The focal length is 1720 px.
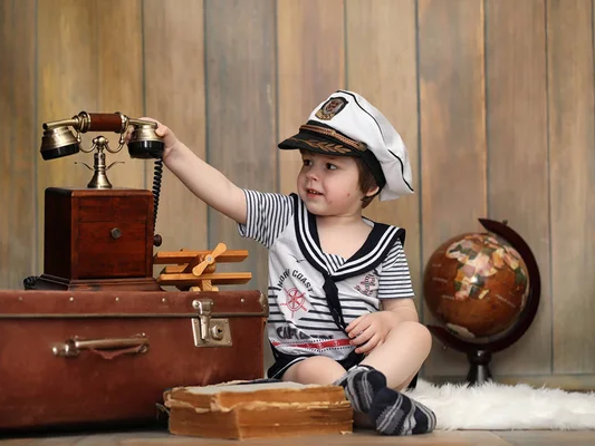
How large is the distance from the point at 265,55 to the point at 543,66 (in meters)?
1.05

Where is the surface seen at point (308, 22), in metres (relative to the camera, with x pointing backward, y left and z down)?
(-6.45, -0.04, -0.75)

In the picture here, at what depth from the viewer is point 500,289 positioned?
19.0 feet

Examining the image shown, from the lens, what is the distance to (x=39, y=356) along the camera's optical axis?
3.95 meters

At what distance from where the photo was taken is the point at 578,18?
6501mm

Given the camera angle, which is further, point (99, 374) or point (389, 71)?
point (389, 71)

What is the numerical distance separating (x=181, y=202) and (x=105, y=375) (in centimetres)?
232

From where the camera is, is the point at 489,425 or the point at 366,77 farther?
the point at 366,77

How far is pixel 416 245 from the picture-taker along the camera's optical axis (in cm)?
644

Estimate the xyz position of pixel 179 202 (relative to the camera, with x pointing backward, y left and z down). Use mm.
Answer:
(-6374, 437, -76)

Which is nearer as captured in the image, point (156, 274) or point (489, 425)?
point (489, 425)

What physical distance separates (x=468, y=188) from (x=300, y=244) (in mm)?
1516

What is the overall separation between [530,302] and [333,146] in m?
1.47

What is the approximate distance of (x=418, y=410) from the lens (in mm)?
4006

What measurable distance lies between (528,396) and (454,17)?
209 cm

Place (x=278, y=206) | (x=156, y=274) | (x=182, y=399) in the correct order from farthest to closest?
(x=156, y=274)
(x=278, y=206)
(x=182, y=399)

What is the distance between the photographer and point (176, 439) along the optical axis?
3877 mm

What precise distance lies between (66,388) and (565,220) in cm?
294

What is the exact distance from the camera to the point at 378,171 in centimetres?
516

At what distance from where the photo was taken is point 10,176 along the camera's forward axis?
17.9ft

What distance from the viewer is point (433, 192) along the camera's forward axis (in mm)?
6457

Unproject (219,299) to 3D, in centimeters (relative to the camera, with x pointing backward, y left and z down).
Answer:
(-445, 20, 20)

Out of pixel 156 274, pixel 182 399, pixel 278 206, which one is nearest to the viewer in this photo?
pixel 182 399
